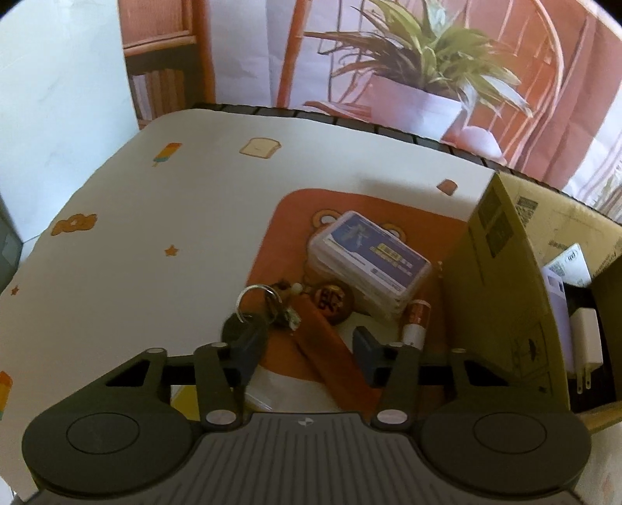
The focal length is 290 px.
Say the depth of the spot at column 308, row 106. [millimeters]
The spot at column 308, row 106 sits about 428 mm away.
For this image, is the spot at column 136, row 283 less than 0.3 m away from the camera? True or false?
true
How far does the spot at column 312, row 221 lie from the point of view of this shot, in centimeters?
That's 25.5 cm.
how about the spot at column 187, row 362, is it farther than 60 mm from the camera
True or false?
true
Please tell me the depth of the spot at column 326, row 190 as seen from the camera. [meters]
0.283 m, roughly.
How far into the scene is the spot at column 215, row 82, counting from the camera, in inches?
Roughly 15.9 in.
